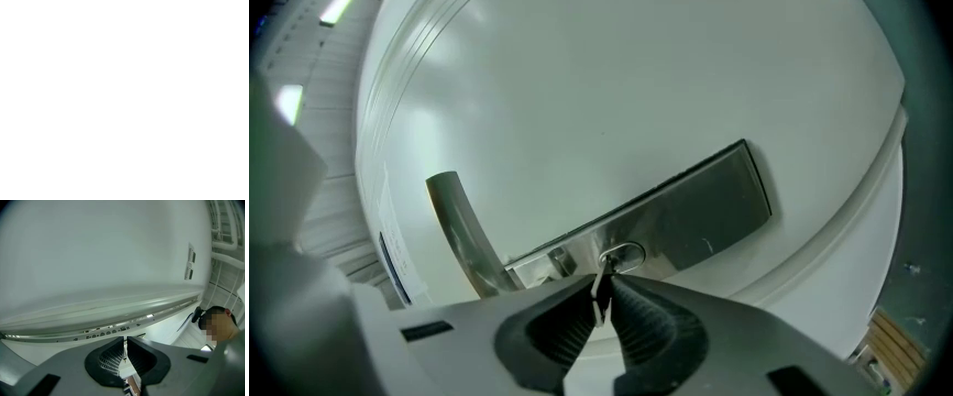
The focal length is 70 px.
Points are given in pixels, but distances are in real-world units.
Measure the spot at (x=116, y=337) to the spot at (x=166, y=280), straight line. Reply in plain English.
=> The 3D distance between the spot at (x=116, y=337) and the spot at (x=166, y=280) comes to 11.6 inches.
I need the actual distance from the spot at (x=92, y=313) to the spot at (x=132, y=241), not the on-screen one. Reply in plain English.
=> Measured in 3D, the distance from the spot at (x=92, y=313) to the spot at (x=132, y=241) is 9.8 inches.
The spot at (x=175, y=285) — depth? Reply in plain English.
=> In this image, the depth of the spot at (x=175, y=285) is roughly 11.3 inches.
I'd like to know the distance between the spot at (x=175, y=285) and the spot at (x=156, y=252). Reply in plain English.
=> The distance separating the spot at (x=175, y=285) and the spot at (x=156, y=252) is roughly 7.8 inches.
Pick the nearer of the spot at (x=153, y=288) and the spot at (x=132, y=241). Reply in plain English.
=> In the depth comparison of the spot at (x=153, y=288) and the spot at (x=132, y=241), the closer one is the spot at (x=132, y=241).
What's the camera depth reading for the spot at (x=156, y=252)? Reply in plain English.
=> The scene depth at the spot at (x=156, y=252) is 7.7 inches.
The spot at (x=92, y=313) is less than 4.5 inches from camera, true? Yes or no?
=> no
